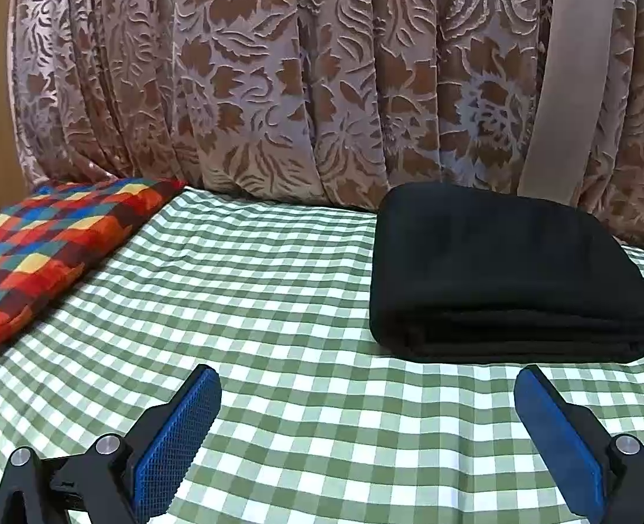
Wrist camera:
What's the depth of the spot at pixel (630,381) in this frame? 23 cm
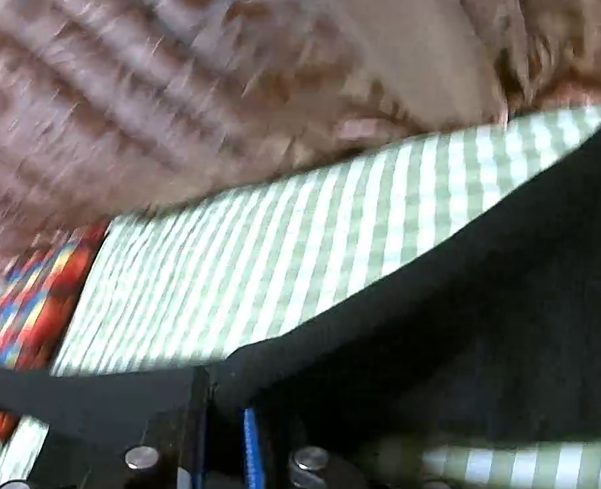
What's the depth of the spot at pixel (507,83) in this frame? 31 cm
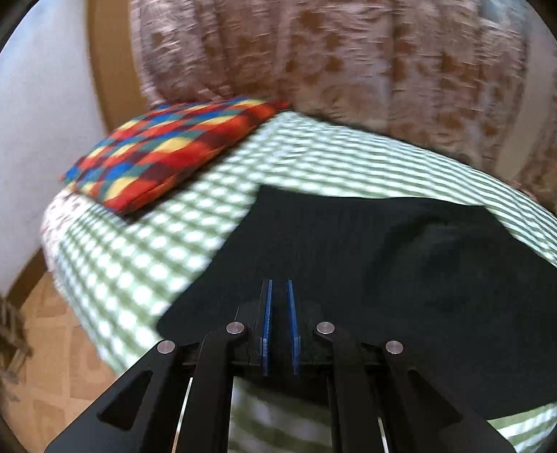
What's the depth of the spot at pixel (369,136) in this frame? 44 cm
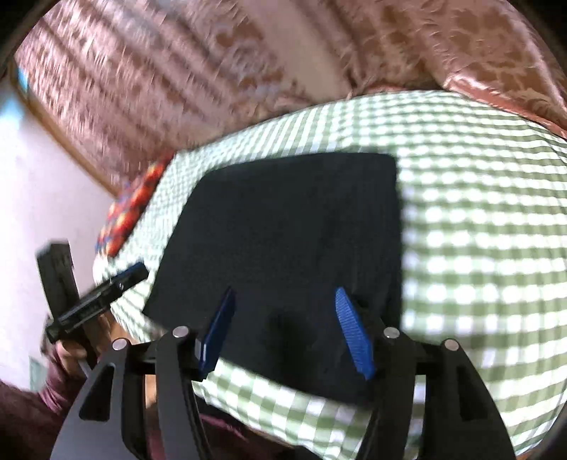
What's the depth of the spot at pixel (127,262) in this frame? 49 cm
